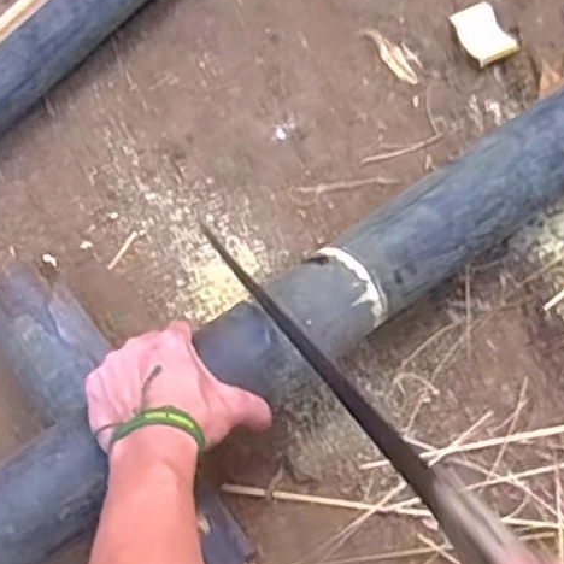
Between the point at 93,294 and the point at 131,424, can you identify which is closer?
the point at 131,424

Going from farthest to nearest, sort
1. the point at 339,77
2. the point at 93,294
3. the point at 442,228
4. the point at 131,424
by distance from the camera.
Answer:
the point at 339,77 → the point at 93,294 → the point at 442,228 → the point at 131,424

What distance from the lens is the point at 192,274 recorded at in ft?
2.45

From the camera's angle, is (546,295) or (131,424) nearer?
(131,424)

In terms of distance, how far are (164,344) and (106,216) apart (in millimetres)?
250

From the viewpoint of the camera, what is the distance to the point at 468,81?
81.6 cm

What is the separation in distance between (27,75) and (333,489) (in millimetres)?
467

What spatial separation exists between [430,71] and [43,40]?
0.37 m

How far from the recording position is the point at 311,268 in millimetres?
614

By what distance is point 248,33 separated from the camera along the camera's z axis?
82.1 cm

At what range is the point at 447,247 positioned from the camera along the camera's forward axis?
0.65 m

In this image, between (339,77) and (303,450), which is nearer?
(303,450)

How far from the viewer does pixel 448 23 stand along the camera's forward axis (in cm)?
82.6

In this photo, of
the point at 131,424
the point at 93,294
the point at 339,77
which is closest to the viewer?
the point at 131,424

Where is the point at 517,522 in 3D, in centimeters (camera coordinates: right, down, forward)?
(20.4, 21.0, 67.7)

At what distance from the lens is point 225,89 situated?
80.3 cm

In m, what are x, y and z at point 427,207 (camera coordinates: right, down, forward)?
(0.116, -0.057, 0.653)

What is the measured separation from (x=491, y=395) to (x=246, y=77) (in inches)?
15.36

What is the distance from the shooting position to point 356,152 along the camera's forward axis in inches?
31.03

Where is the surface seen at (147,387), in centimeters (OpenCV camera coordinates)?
(-9.0, 7.1, 51.4)

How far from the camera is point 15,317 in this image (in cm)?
64.3

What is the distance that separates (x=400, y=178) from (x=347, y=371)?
0.641 ft

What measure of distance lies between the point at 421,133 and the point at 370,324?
0.845ft
